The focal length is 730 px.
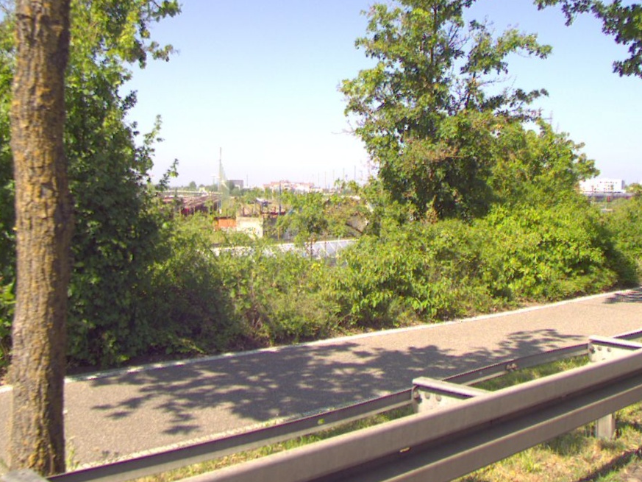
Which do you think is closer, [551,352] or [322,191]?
[551,352]

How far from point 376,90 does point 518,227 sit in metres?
4.58

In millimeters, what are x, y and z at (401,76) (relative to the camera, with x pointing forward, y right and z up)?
(14679, 1569, 3145)

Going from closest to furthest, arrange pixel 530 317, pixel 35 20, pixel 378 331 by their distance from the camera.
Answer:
pixel 35 20, pixel 378 331, pixel 530 317

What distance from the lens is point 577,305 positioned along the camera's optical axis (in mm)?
12425

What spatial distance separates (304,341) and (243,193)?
2993 mm

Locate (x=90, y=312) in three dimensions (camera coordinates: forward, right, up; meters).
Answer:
(5.97, -1.93, -0.58)

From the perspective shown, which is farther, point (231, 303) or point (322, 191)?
point (322, 191)

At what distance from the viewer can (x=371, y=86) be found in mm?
15702

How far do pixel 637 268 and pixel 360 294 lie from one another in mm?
9623

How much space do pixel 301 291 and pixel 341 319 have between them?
59 cm

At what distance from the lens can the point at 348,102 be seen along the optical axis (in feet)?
53.3

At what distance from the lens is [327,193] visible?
15.4m

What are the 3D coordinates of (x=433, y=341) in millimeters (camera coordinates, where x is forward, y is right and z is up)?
(8299, 1231, -1077)

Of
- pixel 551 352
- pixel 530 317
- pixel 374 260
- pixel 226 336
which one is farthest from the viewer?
pixel 530 317

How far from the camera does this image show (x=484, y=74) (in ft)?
52.6

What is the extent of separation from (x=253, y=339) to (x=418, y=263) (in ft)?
10.4

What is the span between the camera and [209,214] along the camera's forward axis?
8.97 metres

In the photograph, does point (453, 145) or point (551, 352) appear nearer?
point (551, 352)

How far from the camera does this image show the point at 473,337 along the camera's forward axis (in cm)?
874

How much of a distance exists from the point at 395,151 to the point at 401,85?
126cm

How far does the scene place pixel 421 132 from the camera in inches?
593

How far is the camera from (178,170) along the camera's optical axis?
713cm
